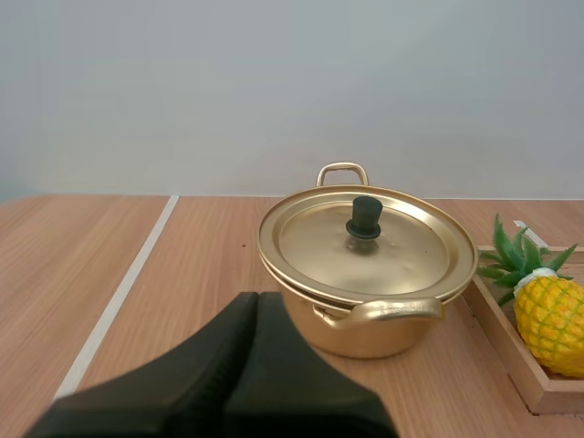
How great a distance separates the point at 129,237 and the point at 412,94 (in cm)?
36.8

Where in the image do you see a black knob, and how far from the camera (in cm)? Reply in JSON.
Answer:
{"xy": [364, 216], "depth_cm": 26.7}

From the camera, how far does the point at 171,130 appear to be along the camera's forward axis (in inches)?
17.29

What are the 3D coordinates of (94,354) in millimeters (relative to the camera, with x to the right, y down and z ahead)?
(-153, 102, 263)

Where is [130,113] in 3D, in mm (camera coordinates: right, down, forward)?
(-203, -127, 427)

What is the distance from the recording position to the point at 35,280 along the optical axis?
0.332m

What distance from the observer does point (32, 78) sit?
40.3cm

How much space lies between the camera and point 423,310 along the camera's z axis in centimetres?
18.9

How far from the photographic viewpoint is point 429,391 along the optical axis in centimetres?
24.6

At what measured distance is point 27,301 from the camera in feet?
1.011

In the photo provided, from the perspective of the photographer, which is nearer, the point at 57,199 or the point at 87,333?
the point at 87,333

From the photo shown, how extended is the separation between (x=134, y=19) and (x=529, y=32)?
426 millimetres

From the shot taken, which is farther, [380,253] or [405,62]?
[405,62]

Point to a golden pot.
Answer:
(364, 335)

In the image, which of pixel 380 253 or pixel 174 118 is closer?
pixel 380 253

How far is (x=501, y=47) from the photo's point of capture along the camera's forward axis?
39.2 cm

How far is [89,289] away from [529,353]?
0.362 metres

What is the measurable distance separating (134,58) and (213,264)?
9.70 inches

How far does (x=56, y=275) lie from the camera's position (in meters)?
0.339
